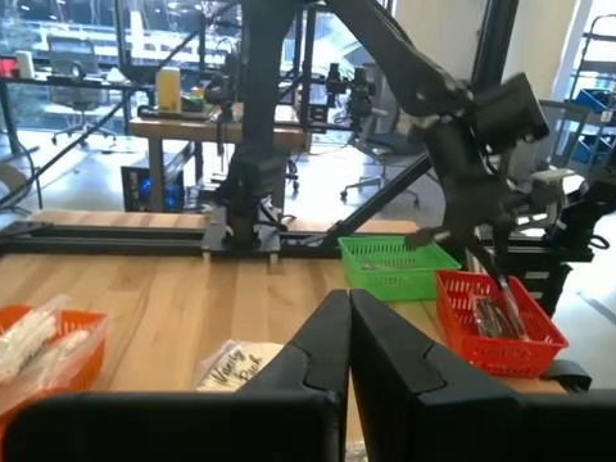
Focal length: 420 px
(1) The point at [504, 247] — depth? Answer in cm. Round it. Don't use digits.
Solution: Forty-eight centimetres.
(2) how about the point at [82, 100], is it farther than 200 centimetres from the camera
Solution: Yes.
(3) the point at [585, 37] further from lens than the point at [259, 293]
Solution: Yes.
